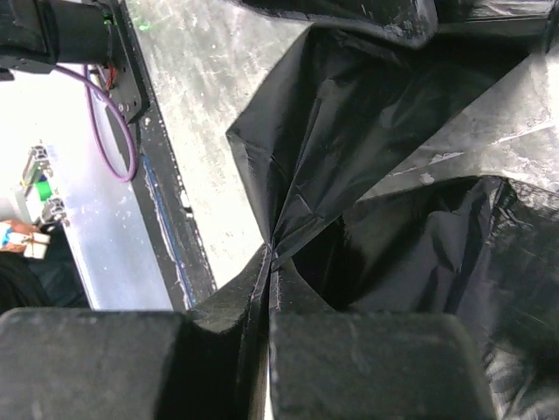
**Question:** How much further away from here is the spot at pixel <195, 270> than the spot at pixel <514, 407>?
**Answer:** 22.5cm

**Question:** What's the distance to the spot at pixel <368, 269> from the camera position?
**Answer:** 21.4cm

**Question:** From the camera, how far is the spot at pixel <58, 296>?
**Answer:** 92.2cm

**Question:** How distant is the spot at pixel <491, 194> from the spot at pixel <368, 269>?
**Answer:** 8.1cm

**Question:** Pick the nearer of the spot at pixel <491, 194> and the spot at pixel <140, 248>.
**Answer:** the spot at pixel <491, 194>

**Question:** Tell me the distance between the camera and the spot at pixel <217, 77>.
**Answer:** 29.6cm

